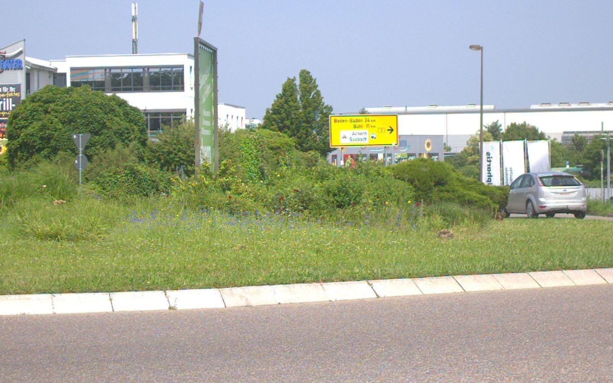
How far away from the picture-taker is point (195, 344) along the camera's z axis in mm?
10789

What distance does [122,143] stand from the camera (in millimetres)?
60775

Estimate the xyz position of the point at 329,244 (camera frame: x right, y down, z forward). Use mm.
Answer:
(281, 643, 17587)

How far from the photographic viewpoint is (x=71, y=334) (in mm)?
11248

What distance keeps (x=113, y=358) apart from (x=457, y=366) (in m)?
2.40

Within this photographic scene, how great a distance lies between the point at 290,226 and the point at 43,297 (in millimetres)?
6424

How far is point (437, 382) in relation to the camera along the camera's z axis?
9.23m

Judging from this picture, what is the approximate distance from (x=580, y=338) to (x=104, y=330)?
3718mm

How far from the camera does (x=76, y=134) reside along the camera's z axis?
6034 centimetres

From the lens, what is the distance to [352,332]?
11388 millimetres

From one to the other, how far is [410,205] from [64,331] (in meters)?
11.4

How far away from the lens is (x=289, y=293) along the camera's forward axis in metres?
13.4

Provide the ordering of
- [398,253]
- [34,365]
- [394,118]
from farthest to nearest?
[394,118], [398,253], [34,365]

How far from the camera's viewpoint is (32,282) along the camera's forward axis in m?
13.3

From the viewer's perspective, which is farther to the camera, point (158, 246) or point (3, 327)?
point (158, 246)

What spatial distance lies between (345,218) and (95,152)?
109 feet

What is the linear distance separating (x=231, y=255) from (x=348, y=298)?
2749mm

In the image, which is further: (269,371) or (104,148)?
(104,148)

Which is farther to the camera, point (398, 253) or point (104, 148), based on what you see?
point (104, 148)

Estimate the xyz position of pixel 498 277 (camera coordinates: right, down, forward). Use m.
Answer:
(1.94, 0.86, 14.66)

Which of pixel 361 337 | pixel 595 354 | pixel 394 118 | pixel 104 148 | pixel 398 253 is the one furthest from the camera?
pixel 104 148

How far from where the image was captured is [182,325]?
11.8 meters

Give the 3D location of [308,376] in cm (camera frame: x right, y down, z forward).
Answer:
(1, 119, 939)
